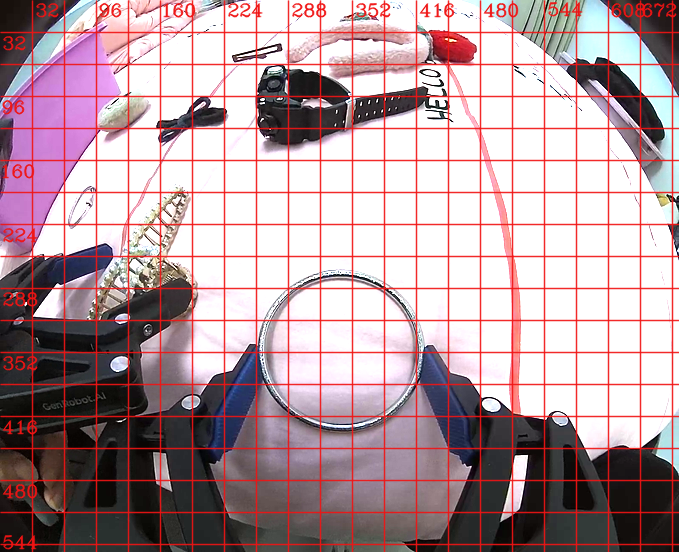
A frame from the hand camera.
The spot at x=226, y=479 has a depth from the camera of 9 cm.
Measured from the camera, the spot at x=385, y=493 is 9 cm away.
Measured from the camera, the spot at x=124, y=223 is 14 cm away.
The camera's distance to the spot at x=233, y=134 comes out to 16 cm.
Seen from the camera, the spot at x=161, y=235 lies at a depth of 13 cm.
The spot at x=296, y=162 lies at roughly 14 cm from the camera.
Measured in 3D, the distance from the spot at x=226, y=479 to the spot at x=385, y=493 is 7 cm.
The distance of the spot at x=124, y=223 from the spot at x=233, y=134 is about 10 cm.
